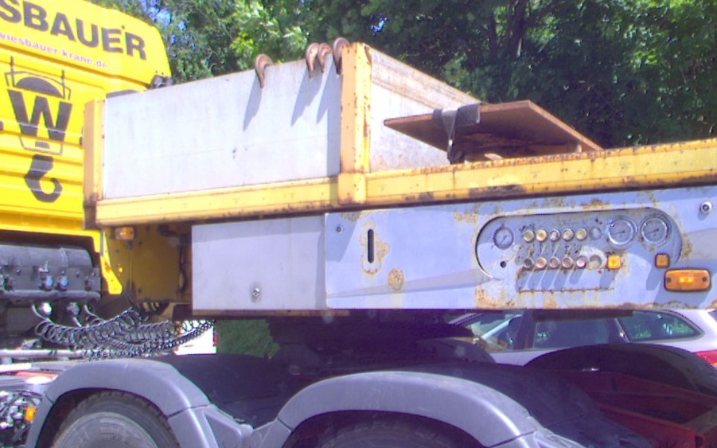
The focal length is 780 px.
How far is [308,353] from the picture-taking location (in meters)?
3.32

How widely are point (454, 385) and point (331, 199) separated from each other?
1853mm

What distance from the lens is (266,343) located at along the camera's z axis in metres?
3.05

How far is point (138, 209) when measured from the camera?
9.85 feet

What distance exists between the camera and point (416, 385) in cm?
404

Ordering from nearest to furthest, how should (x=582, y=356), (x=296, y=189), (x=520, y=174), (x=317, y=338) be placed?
(x=520, y=174) → (x=296, y=189) → (x=317, y=338) → (x=582, y=356)

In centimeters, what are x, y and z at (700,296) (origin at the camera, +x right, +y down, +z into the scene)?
(94, 19, 207)

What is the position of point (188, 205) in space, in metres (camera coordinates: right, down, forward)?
(-0.59, -0.06, 2.84)

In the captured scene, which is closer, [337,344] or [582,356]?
[337,344]

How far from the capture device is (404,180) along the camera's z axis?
2.40m

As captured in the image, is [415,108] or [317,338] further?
[317,338]

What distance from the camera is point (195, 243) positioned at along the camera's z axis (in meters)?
3.18

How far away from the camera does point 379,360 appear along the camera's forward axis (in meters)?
4.11

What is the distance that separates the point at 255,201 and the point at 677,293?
54.6 inches

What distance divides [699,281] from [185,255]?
7.64 ft

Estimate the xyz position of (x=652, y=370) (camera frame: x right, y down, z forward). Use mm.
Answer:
(1412, 670, 3591)

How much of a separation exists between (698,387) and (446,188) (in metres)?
2.09

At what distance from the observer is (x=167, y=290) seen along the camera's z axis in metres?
3.45

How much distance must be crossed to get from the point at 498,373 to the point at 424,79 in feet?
8.15

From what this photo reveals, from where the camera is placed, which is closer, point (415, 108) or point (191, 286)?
point (415, 108)

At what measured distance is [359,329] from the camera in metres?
3.07

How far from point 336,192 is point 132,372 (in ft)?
7.44

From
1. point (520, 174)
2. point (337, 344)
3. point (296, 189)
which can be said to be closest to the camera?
point (520, 174)
